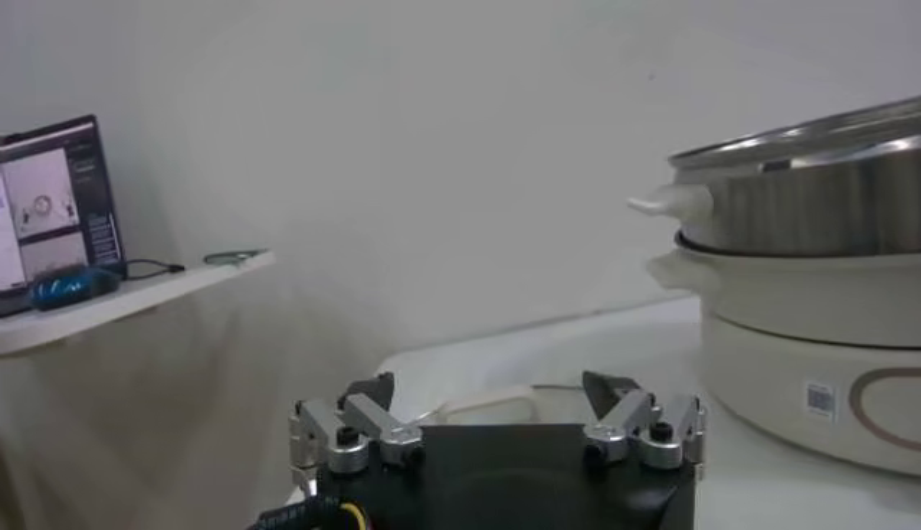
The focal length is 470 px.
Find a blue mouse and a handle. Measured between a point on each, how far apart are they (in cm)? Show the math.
Blue mouse: pixel (75, 284), depth ~ 47.3 cm
Handle: pixel (682, 200), depth ~ 34.9 cm
Offset across the image ~ 56.0 cm
Depth offset = 47.3 - 34.9 = 12.4 cm
Total distance = sqrt(offset across the image**2 + depth offset**2) = sqrt(56.0**2 + 12.4**2) = 57.4 cm
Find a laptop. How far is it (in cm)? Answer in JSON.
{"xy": [59, 226], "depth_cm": 70.0}
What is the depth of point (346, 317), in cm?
78.5
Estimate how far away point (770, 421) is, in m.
0.34
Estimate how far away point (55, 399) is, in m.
0.89
